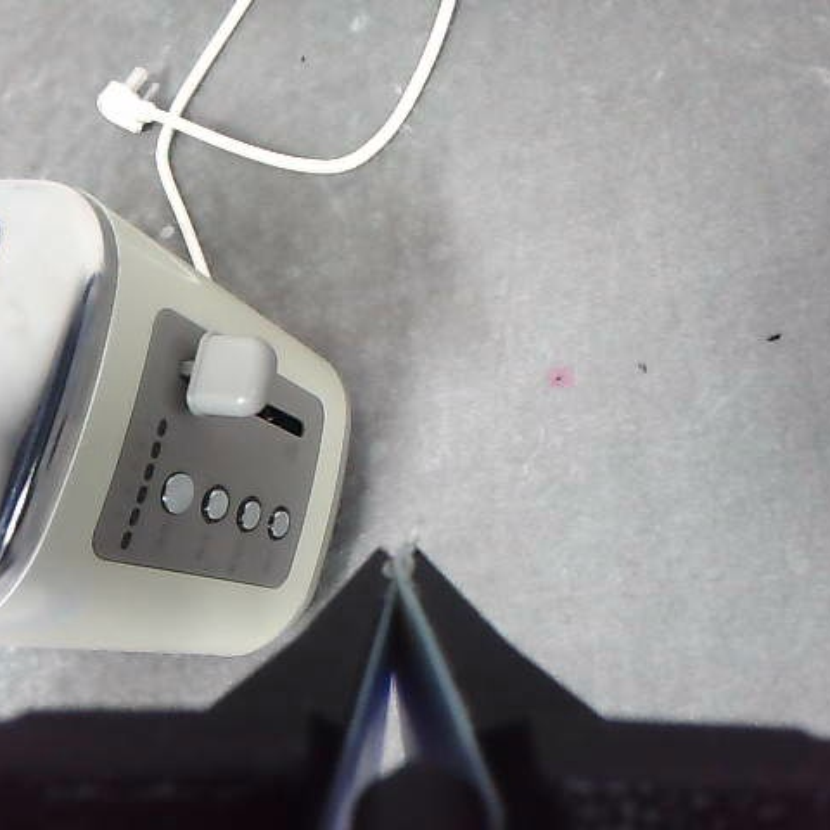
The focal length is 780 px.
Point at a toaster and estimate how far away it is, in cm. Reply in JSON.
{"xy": [95, 453], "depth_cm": 23.4}
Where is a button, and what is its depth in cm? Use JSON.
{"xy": [177, 497], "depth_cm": 26.4}
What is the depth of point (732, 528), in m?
0.306
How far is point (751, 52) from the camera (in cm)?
36.2
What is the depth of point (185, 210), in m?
0.478
